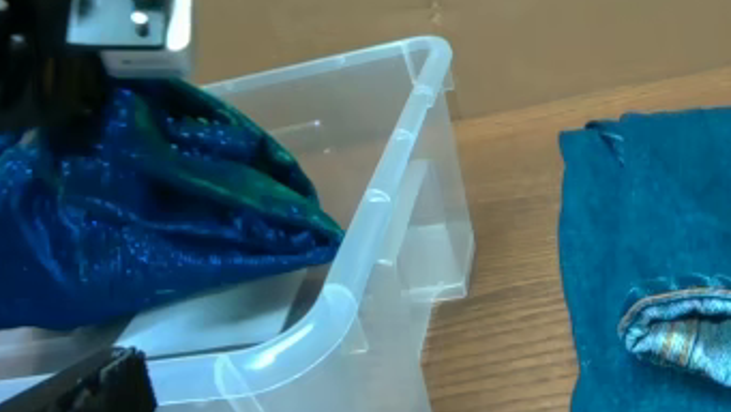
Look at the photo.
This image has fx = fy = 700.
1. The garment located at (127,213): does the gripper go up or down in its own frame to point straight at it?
down
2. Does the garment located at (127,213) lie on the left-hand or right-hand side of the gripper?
left
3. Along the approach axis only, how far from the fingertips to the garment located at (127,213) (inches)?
9.0 in
